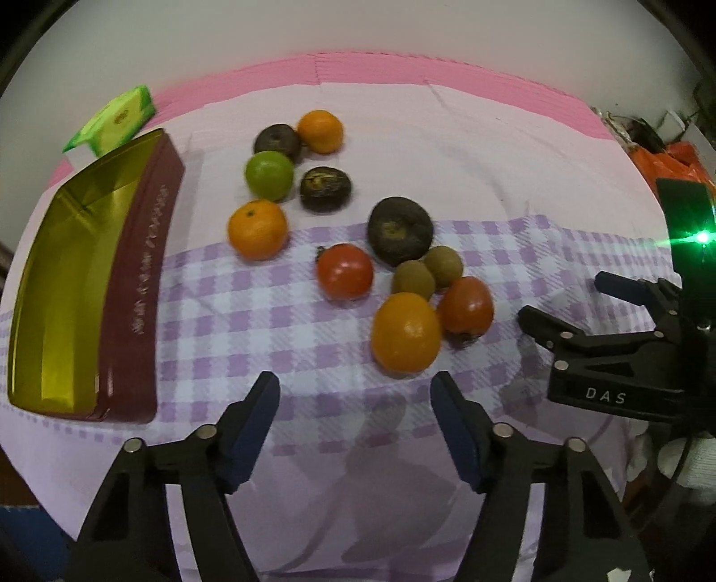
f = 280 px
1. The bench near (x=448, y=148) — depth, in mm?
218 millimeters
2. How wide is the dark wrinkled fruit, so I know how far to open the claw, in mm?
40 millimeters
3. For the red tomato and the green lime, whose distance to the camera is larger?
the green lime
